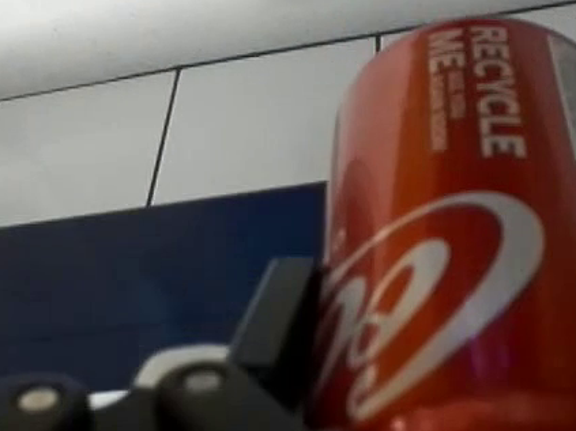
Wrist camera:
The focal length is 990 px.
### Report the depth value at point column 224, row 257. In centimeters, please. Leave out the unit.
30.2

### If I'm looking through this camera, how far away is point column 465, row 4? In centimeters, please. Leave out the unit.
93.1

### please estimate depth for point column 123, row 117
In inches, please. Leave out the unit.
38.2

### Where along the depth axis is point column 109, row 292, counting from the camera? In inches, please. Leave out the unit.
12.0

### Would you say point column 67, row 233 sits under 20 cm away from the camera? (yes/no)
no

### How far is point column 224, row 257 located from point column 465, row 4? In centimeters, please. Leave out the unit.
69.0

